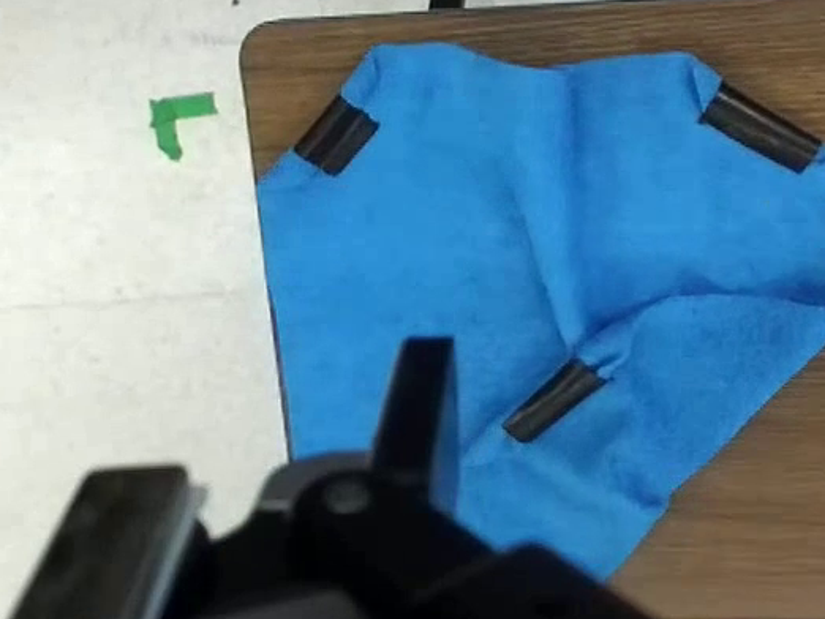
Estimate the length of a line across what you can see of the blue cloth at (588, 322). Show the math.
Actual size ≈ 19.9 cm
Endpoints: (371, 139), (727, 440)
Apparent size = √((727 − 371)² + (440 − 139)²) = 466 px
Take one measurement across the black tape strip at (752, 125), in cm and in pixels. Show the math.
Actual size ≈ 4.7 cm
Endpoints: (712, 101), (812, 162)
Apparent size = √((812 − 712)² + (162 − 101)²) = 117 px
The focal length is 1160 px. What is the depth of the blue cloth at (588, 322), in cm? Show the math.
Depth = focal length × actual size / apparent size = 1160 × 19.9 / 466 = 49.5 cm
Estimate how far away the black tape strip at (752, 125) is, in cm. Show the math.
Depth = focal length × actual size / apparent size = 1160 × 4.7 / 117 = 46.6 cm
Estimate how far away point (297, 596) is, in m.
0.110
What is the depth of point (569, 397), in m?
0.505
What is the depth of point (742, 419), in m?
0.494
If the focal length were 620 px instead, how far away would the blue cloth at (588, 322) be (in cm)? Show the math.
Depth = focal length × actual size / apparent size = 620 × 19.9 / 466 = 26.5 cm
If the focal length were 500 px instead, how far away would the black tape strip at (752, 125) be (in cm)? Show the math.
Depth = focal length × actual size / apparent size = 500 × 4.7 / 117 = 20.1 cm
